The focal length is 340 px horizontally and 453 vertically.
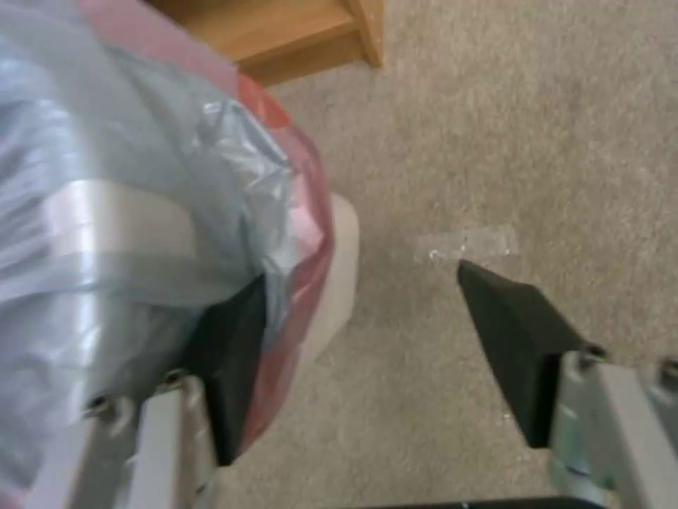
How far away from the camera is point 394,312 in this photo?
39.1cm

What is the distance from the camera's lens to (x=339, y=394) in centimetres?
39.9

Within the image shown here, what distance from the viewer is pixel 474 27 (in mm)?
420

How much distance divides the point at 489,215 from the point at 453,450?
0.188m

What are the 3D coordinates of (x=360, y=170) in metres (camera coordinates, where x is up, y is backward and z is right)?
(0.083, -0.436, 0.026)

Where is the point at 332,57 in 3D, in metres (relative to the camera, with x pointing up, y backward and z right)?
(0.207, -0.473, -0.011)

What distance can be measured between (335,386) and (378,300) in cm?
9.2

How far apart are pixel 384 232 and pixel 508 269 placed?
138 millimetres

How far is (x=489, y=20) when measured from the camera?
0.416 meters

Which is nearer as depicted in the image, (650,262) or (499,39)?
(650,262)

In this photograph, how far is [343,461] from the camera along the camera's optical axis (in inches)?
15.12

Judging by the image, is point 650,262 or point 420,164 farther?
point 420,164

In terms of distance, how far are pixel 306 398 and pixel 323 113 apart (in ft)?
0.931

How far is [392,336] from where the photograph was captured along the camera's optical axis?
38.8cm

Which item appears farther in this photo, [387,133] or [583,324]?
[387,133]

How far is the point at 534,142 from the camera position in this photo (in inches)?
14.47

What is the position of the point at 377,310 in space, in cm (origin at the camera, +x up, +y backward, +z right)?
(-4.6, -39.9, 4.3)

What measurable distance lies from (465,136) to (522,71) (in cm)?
8.4

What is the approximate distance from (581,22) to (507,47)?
76 mm

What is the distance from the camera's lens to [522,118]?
0.376 metres

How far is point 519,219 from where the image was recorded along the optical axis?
1.177 feet
